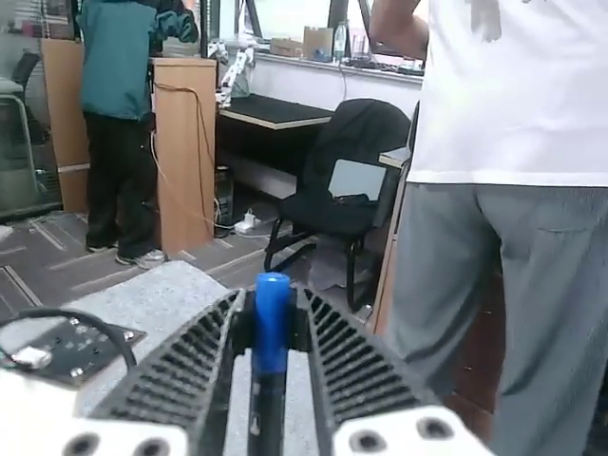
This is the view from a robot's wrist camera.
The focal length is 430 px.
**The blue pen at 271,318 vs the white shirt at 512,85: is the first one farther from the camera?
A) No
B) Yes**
A)

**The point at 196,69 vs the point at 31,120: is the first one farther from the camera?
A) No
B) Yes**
A)

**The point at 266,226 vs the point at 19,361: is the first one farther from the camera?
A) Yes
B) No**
A)

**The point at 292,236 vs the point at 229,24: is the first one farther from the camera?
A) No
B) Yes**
A)

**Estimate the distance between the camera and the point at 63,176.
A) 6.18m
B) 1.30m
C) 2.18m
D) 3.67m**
C)

